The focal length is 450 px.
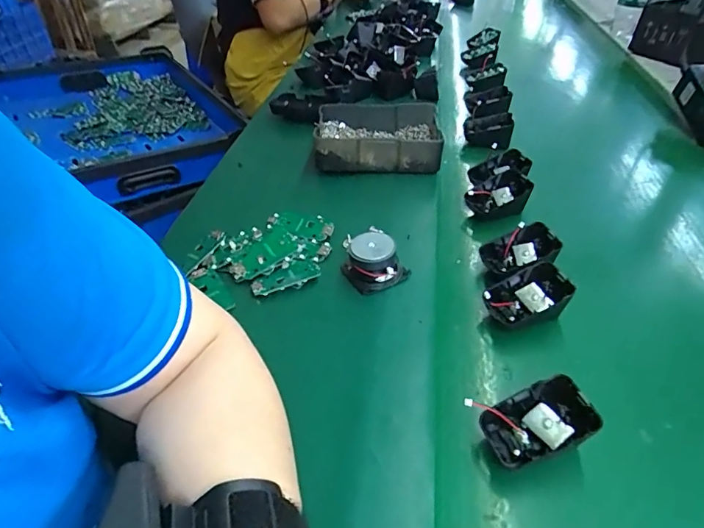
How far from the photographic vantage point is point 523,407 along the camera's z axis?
1.023ft

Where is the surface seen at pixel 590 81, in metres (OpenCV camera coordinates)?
(0.577, -0.442, 1.071)

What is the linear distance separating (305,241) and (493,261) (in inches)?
7.58

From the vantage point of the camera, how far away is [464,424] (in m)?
0.32

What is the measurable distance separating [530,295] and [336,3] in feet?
4.18

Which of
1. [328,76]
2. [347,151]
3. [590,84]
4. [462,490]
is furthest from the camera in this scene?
[590,84]

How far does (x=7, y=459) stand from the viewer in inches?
7.67

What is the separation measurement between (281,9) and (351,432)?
115.5 cm

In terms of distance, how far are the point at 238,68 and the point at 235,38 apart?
0.248 feet

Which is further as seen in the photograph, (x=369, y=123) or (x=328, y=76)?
(x=328, y=76)

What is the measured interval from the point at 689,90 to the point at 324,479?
0.75 meters

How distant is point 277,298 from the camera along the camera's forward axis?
0.42 metres

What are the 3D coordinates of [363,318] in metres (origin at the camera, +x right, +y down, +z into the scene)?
(0.011, 0.049, 0.407)

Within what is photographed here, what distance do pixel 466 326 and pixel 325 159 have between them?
0.928ft

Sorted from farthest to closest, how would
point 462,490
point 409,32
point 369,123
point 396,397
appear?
point 409,32 > point 369,123 > point 396,397 > point 462,490

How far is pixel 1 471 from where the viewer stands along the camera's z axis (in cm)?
19.5

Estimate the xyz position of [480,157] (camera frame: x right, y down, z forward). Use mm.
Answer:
(182, -150, 631)

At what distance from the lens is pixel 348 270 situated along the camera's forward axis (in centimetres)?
43.9

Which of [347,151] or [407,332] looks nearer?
[407,332]

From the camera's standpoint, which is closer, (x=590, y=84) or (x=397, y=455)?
(x=397, y=455)

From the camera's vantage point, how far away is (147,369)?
0.836ft

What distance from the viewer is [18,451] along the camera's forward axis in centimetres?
19.7

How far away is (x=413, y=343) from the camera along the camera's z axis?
0.38 m
